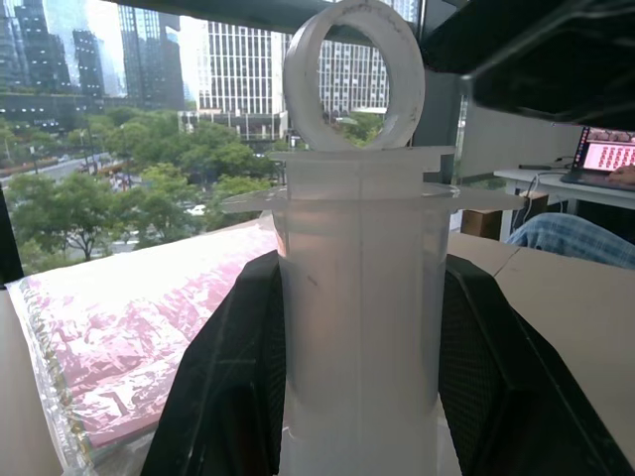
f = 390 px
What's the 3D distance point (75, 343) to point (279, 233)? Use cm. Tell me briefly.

Somewhere around 33.6 cm.

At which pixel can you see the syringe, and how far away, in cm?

(362, 298), 7.8 cm

